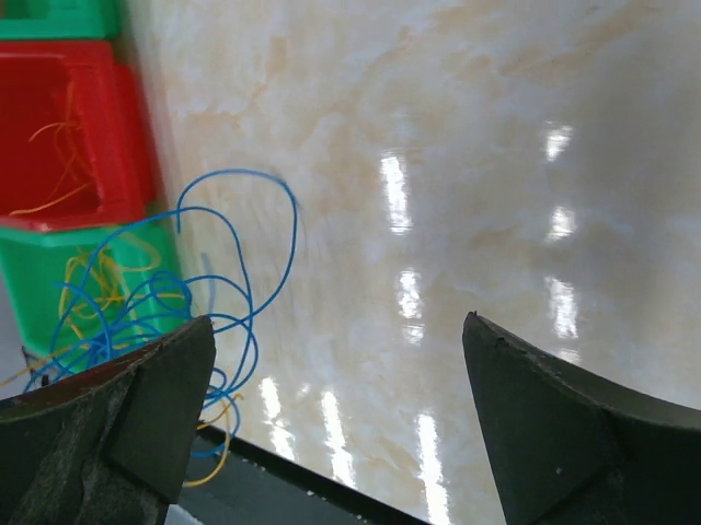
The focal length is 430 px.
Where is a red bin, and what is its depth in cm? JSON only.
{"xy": [79, 163], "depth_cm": 39.8}
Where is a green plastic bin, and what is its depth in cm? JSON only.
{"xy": [25, 19], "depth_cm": 27.3}
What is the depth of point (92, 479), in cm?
7.5
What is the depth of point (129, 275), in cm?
31.8
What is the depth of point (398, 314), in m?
0.227
